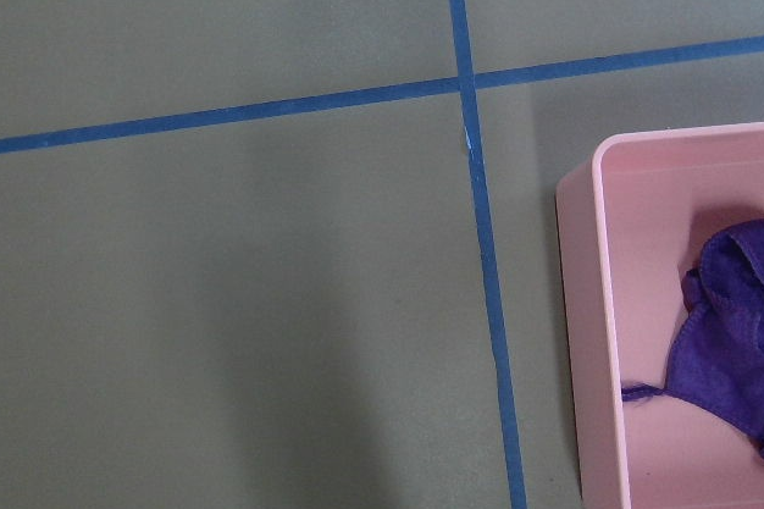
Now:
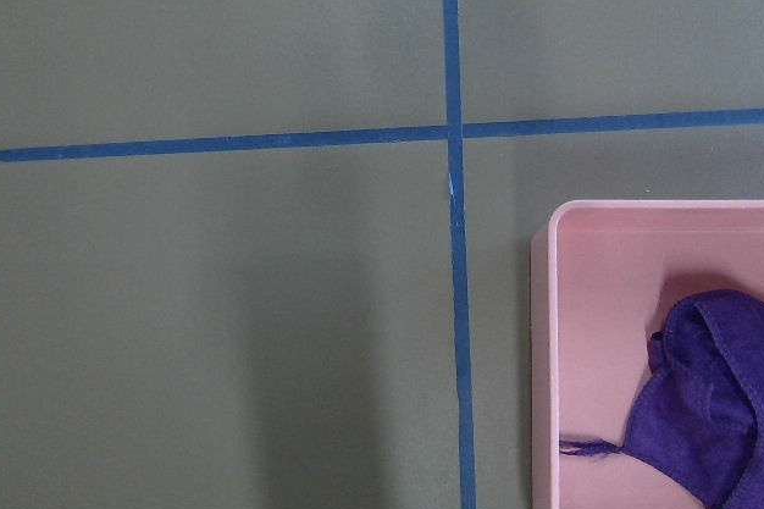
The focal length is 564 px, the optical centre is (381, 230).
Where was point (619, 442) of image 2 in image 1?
[660, 384]
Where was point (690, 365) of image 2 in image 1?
[730, 298]
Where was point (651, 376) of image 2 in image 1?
[688, 315]
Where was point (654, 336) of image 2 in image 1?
[689, 273]
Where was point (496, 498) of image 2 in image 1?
[541, 454]
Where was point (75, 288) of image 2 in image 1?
[76, 284]
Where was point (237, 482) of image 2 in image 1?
[273, 468]
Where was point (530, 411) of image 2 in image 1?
[568, 363]
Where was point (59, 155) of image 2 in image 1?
[43, 143]
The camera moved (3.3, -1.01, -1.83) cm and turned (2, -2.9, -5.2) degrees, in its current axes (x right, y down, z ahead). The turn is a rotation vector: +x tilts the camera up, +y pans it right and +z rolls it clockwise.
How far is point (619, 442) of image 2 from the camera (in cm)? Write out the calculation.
In image 1: (660, 384)
Lens distortion: small
Corrected for the turn = (660, 384) rotated by (-2, 2.9, 5.2) degrees = (683, 437)
Shift in x = 683 - 619 = 64 px
Pixels from centre = 683 - 381 = 302 px
Depth = (focal length * move right - pixels from centre * move ahead) / shift = (564 * 3.3 - 302 * (-1.83)) / 64 = (1861.2 - (-552.66)) / 64 = 2413.86 / 64 = 37.7 cm
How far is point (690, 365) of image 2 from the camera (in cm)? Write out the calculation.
In image 1: (730, 298)
Lens distortion: small
Corrected for the turn = (730, 298) rotated by (-2, 2.9, 5.2) degrees = (764, 355)
Shift in x = 764 - 690 = 74 px
Pixels from centre = 764 - 381 = 383 px
Depth = (focal length * move right - pixels from centre * move ahead) / shift = (564 * 3.3 - 383 * (-1.83)) / 74 = (1861.2 - (-700.89)) / 74 = 2562.09 / 74 = 34.6 cm
